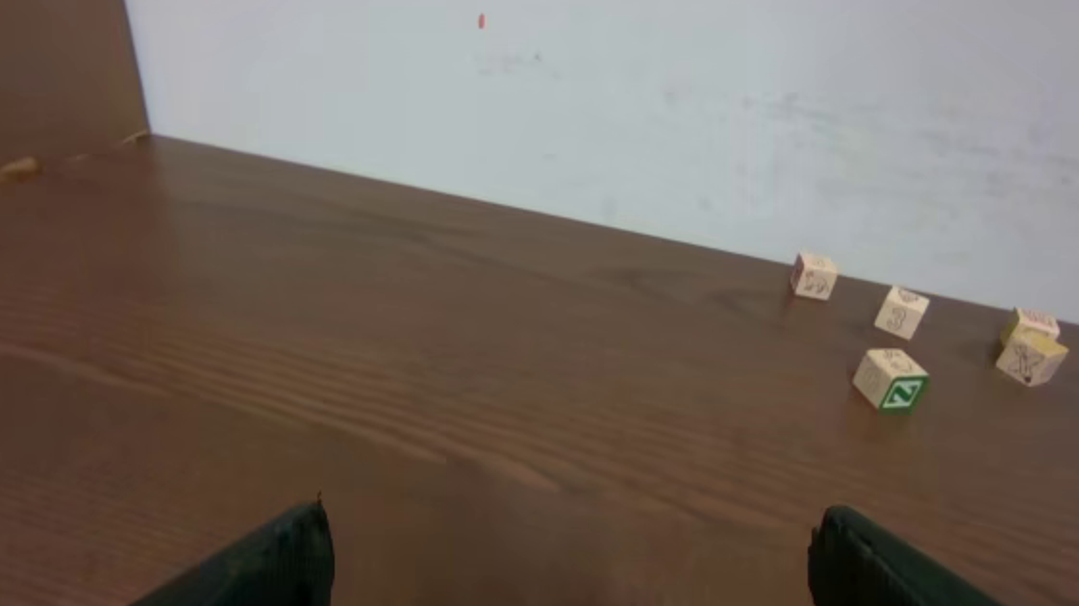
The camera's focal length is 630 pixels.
<question>What does the block at (891, 379) measure across? Reply in plain English.</question>
<answer>The block at (891, 379) is approximately 1.8 inches in width.</answer>
<question>If I'm looking through this camera, how far away is the block at (891, 379)? Reply in plain English.</question>
<answer>The block at (891, 379) sits 16.2 inches from the camera.</answer>
